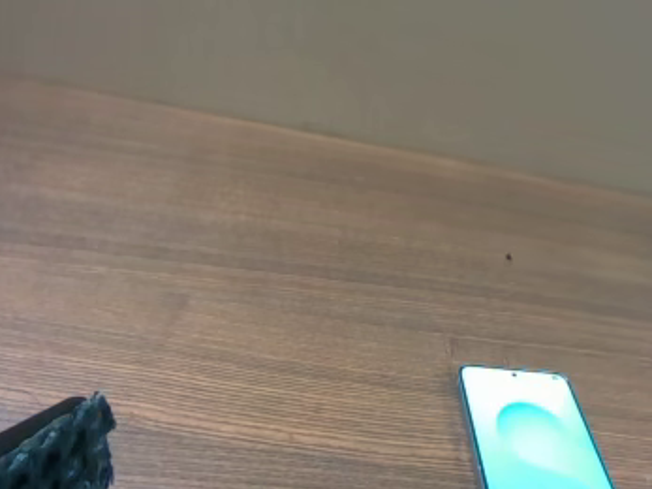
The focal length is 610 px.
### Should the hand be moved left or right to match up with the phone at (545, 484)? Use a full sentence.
In this image, the phone at (545, 484) sits on the gripper's right.

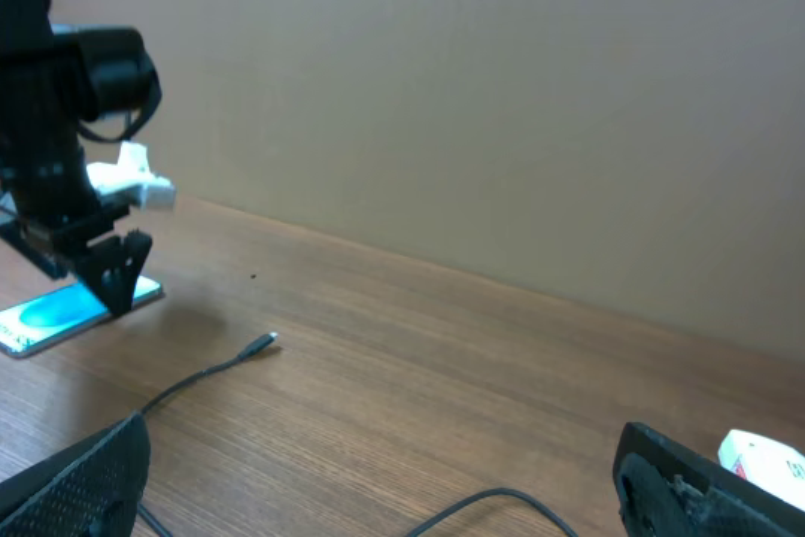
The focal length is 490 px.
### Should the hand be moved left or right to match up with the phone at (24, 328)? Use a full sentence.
In this image, the phone at (24, 328) sits on the gripper's left.

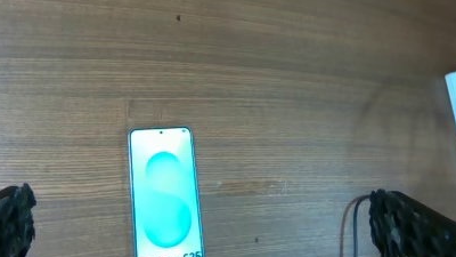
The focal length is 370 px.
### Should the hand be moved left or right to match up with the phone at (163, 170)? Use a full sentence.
In this image, the phone at (163, 170) sits on the gripper's left.

